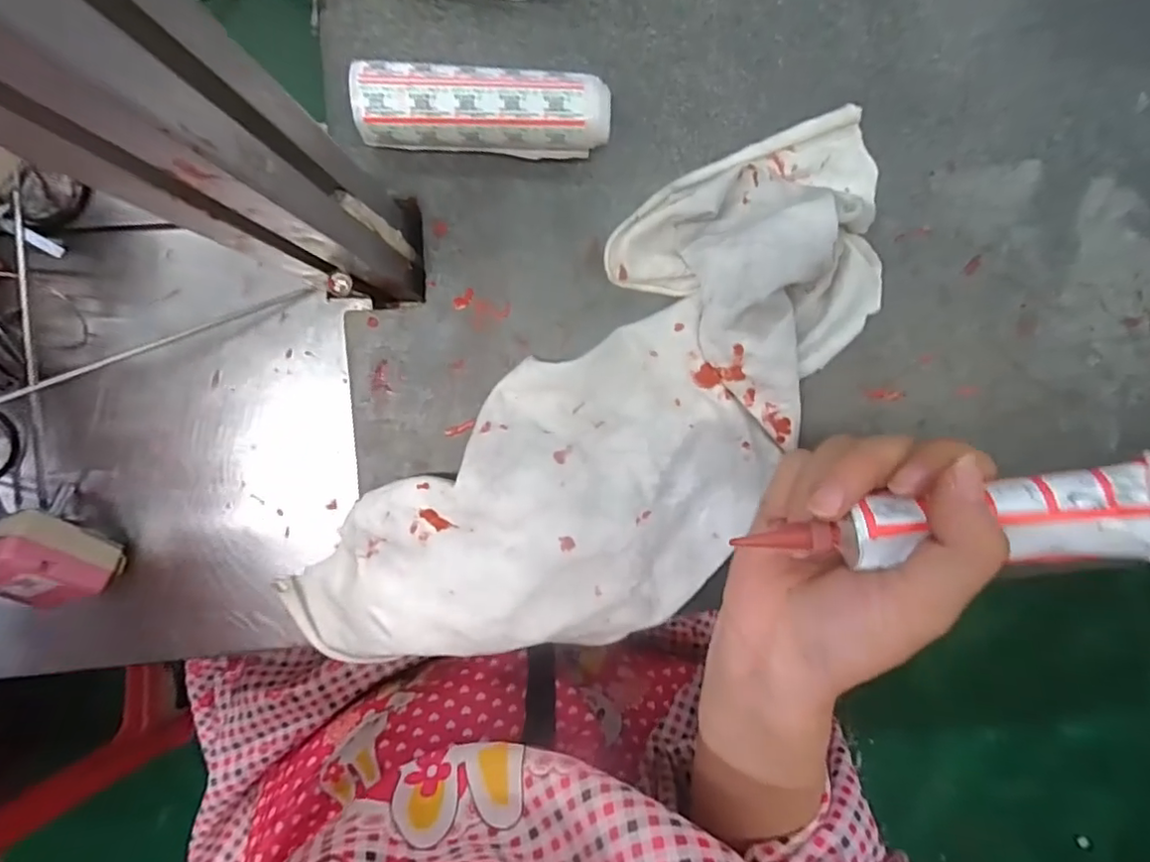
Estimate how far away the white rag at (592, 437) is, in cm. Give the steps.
Edge pixels: (859, 107), (340, 659)
Real size: about 37.1 cm
Apparent size = sqrt((859 - 340)^2 + (659 - 107)^2) = 758 px
Focal length: about 570 px
Distance = focal length * real size / apparent size = 570 * 37.1 / 758 = 27.9 cm
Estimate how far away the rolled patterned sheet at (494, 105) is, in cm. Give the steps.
Edge pixels: (350, 103), (610, 119)
Real size: about 12.6 cm
Apparent size = sqrt((610 - 350)^2 + (119 - 103)^2) = 260 px
Distance = focal length * real size / apparent size = 570 * 12.6 / 260 = 27.6 cm
